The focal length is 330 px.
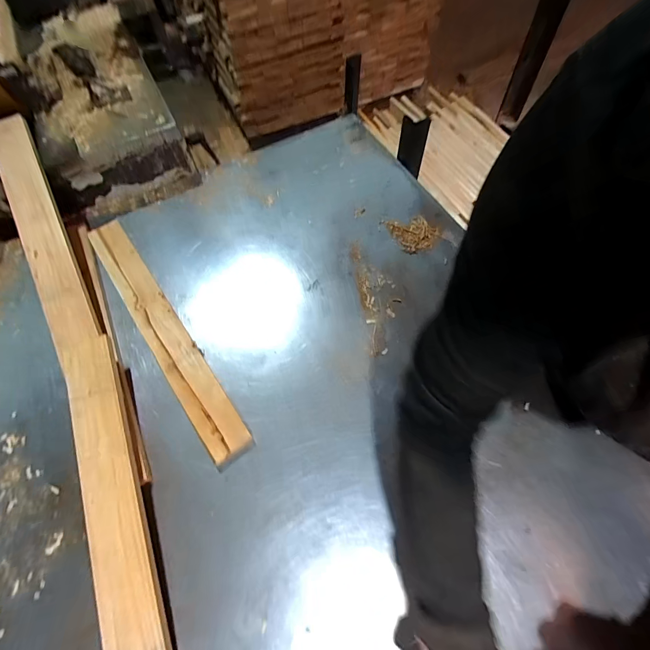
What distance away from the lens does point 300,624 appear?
36.9 cm

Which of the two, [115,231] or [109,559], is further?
[115,231]

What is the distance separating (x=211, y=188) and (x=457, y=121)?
82.2 centimetres

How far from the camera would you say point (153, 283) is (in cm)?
57.0

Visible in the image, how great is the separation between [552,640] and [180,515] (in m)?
0.438

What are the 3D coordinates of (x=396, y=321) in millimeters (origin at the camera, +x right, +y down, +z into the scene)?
(115, -6, 529)

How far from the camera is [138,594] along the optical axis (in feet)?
1.187

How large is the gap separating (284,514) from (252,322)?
0.279 meters

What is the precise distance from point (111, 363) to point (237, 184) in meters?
0.427

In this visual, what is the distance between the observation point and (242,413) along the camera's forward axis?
18.54 inches

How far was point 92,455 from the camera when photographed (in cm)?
40.2

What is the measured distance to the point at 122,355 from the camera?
0.514 m

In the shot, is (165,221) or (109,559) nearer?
(109,559)

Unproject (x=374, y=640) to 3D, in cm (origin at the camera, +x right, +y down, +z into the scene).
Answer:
(5.5, 34.6, 36.2)

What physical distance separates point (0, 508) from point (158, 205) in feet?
1.737

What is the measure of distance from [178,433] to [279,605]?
0.243 m

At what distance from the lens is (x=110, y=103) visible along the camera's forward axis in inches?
25.18

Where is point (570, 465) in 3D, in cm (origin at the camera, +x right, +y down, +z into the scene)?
(31.0, 17.8, 41.7)

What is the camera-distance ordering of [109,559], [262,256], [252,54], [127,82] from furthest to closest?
1. [252,54]
2. [127,82]
3. [262,256]
4. [109,559]

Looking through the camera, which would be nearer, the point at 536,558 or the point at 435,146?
the point at 536,558

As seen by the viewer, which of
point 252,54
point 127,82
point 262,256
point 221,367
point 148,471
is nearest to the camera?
point 148,471

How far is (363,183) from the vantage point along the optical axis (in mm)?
663

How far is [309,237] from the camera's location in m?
0.617
